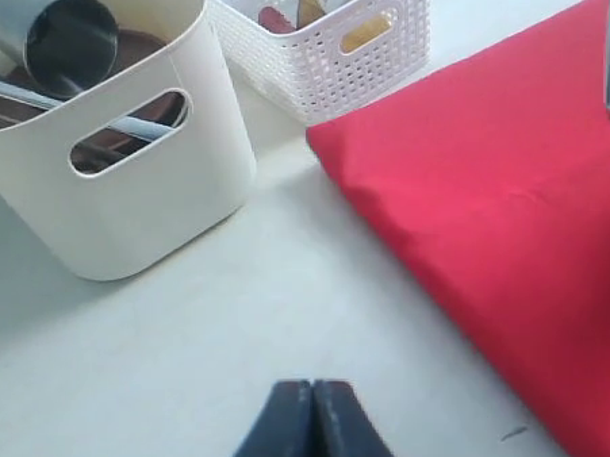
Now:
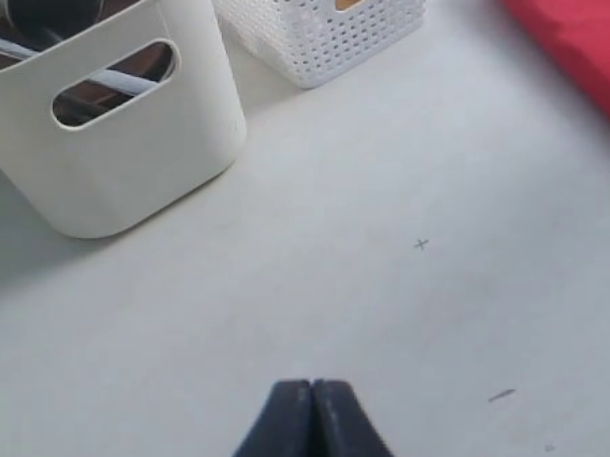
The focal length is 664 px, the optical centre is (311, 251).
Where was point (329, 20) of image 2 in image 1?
[335, 63]
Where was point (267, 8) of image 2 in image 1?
[275, 53]
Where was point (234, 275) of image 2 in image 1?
[248, 314]
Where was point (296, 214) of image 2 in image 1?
[308, 252]
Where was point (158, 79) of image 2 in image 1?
[172, 124]
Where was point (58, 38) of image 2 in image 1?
[75, 86]
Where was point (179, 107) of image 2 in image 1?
[192, 151]
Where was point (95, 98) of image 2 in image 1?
[110, 143]
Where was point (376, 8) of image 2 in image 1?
[381, 50]
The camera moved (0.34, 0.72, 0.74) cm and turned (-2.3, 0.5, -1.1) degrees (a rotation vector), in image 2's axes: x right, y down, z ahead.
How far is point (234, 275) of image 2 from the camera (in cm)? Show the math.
Match in image 1: (248, 314)
Lens distortion: small
With the camera's turn undone = (248, 314) rotated by (2.3, -0.5, 1.1) degrees = (241, 286)
Parallax in y = 286 - 275 = 11 px
Pixels from centre = 286 - 251 = 35 px
Depth = (focal length * move down - pixels from centre * move ahead) / parallax = (664 * 0.72 - 35 * 0.74) / 11 = (478.08 - 25.9) / 11 = 452.18 / 11 = 41.1 cm
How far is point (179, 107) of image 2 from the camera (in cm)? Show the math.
Match in image 1: (192, 151)
Lens distortion: small
With the camera's turn undone = (192, 151) rotated by (2.3, -0.5, 1.1) degrees = (187, 121)
Parallax in y = 121 - 107 = 14 px
Pixels from centre = 121 - 251 = -130 px
Depth = (focal length * move down - pixels from centre * move ahead) / parallax = (664 * 0.72 - (-130) * 0.74) / 14 = (478.08 - (-96.2)) / 14 = 574.28 / 14 = 41.0 cm
